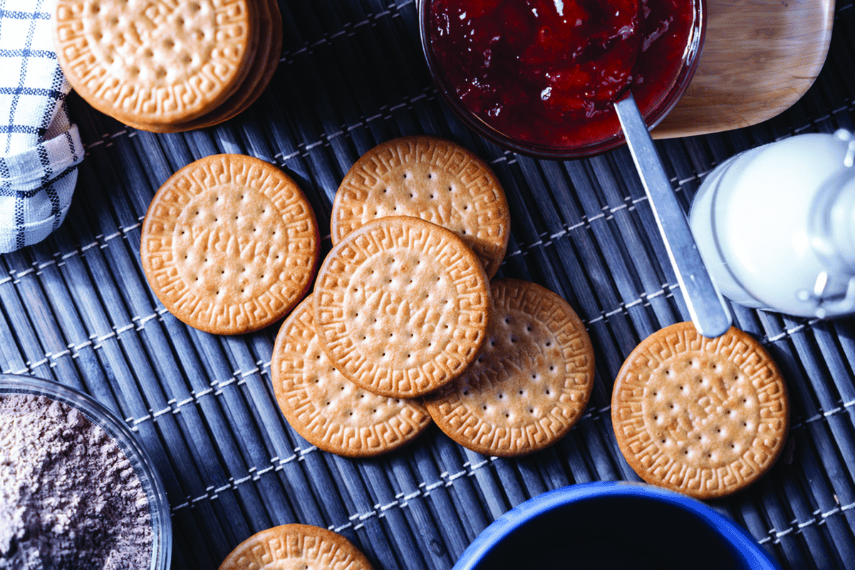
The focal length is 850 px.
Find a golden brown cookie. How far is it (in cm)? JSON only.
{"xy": [402, 307], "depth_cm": 30.7}
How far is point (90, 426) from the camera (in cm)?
30.3
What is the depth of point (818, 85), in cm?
32.4
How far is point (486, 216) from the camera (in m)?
0.317
